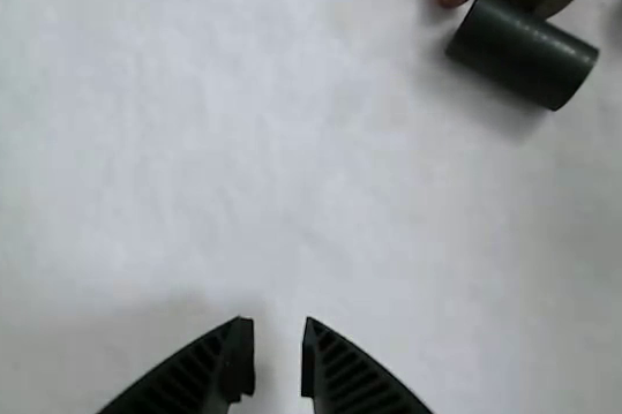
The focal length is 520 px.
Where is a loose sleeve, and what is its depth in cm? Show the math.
Location: (521, 51)
Edge pixels: (463, 22), (581, 85)
Apparent size = √((581 − 463)² + (85 − 22)²) = 134 px
Actual size ≈ 3.3 cm
Distance from the camera = focal length × actual size / apparent size = 520 × 3.3 / 134 = 12.8 cm
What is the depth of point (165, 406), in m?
0.101
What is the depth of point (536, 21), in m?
0.131
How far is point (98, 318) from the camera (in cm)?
14.2
